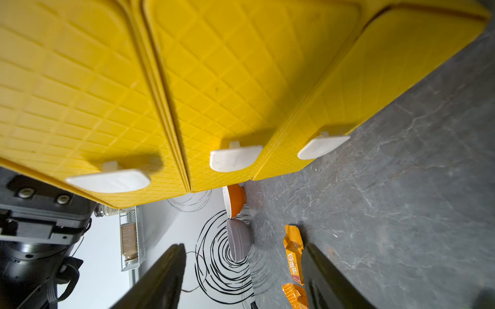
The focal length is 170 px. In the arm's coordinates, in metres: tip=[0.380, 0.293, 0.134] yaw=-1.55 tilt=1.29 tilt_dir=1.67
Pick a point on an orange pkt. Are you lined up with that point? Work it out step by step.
Orange pkt: at (293, 257)
Going straight down, the gripper lands at: (408, 204)
Gap right in the image ~ -0.068 m
Gap up in the image ~ -0.165 m
Image right, in the arm's axes = (cos(yaw), sin(yaw)) = (cos(-1.55), sin(-1.55)) = (0.021, -1.000)
Image up, in the arm's axes = (-sin(yaw), cos(yaw)) = (1.000, 0.021)
Move = gap right * image right + gap up * image up = -0.068 * (0.021, -1.000) + (-0.165) * (1.000, 0.021) = (-0.166, 0.065) m
Target = tip + move = (0.380, 0.293) + (-0.166, 0.065) = (0.214, 0.358) m
Distance to move = sqrt((-0.166)**2 + 0.065**2) = 0.178 m
Lined up (within 0.02 m)? 0.178 >= 0.02, so no
